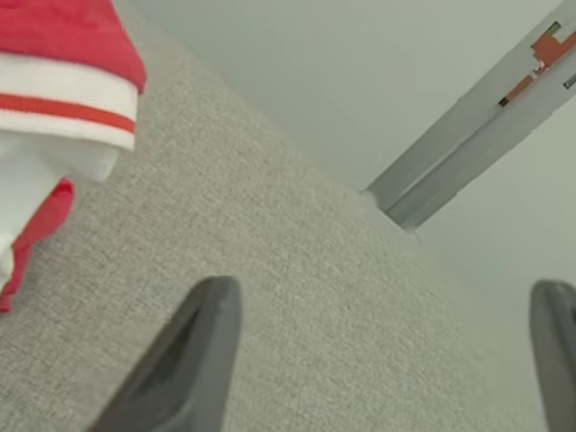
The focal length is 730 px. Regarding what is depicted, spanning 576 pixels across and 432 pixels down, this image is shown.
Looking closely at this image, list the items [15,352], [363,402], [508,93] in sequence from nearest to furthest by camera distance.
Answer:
[15,352] → [363,402] → [508,93]

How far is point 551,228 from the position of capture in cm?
78.7

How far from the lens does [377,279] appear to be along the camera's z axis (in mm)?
397

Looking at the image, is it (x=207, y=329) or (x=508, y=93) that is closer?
(x=207, y=329)

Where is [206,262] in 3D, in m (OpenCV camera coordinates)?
(-0.034, 0.020, 0.307)

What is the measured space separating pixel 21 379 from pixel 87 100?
0.09m

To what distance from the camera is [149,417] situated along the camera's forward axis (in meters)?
0.08

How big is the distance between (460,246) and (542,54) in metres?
0.23

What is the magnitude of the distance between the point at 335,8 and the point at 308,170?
31.9 centimetres

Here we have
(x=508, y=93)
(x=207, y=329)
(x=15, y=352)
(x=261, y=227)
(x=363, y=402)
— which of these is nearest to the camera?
(x=207, y=329)

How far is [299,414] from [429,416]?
84 millimetres

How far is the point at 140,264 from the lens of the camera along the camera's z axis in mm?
283

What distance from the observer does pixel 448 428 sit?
0.34 metres

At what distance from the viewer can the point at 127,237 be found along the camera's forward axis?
288 mm

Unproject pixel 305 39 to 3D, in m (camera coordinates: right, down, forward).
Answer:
(0.019, -0.173, 0.730)

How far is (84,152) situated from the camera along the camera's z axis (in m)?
0.20

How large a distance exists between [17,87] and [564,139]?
26.26 inches

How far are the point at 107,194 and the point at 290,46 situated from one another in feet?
1.55

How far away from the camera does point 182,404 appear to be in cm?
8.0

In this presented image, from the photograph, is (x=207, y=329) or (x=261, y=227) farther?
(x=261, y=227)

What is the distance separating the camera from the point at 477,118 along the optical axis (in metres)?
0.74

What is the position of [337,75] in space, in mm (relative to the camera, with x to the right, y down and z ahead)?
(51, -141, 742)
